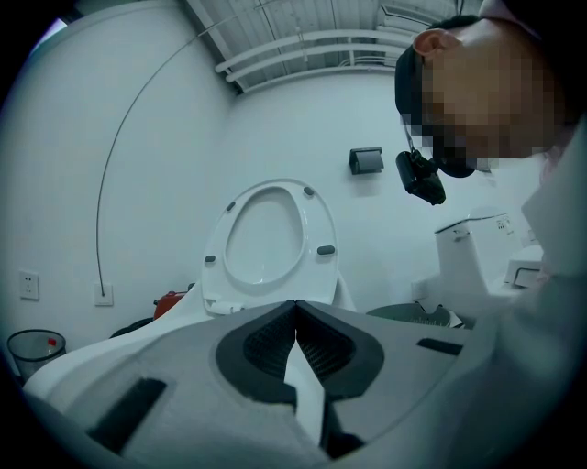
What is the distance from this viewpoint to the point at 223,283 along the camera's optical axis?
1.067ft

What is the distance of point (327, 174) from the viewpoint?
759 millimetres

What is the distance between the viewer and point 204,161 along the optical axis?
92.7 centimetres

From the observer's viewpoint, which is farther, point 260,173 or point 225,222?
point 260,173

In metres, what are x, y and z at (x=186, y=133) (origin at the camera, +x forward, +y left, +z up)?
(0.727, 0.782, 0.734)

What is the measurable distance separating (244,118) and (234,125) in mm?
122

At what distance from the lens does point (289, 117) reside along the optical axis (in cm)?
95.4

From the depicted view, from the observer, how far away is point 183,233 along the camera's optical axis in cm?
72.3

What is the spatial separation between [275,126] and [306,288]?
1216 millimetres

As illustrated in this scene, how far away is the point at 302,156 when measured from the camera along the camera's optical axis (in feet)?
2.727

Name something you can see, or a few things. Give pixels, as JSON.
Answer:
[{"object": "bin", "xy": [32, 348]}]

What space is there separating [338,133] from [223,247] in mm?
994

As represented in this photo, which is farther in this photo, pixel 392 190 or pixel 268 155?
pixel 268 155

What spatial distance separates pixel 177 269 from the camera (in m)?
0.641

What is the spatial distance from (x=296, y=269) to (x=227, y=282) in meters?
0.184

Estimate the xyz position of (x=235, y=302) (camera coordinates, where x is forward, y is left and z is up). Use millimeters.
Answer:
(297, 140, -168)

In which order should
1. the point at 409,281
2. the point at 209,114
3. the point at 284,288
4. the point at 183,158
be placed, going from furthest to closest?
1. the point at 209,114
2. the point at 183,158
3. the point at 409,281
4. the point at 284,288

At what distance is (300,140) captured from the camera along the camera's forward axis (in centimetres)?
86.4
